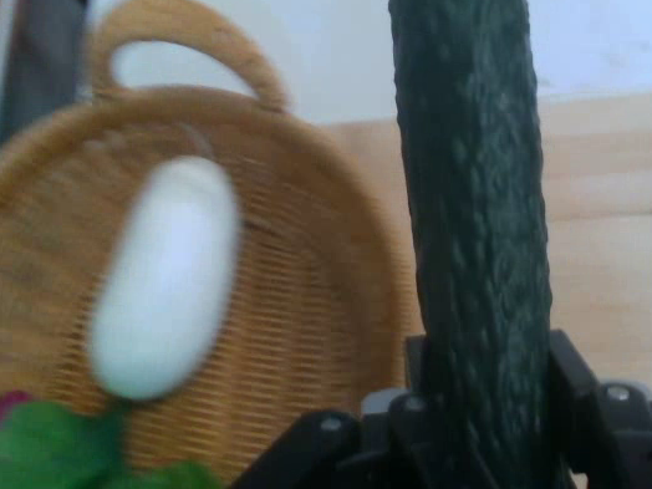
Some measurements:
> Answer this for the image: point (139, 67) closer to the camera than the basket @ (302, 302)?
No
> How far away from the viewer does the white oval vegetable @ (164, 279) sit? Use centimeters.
36.9cm
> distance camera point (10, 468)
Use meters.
0.364m
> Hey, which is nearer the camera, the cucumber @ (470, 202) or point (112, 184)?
The cucumber @ (470, 202)
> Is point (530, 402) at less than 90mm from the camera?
No
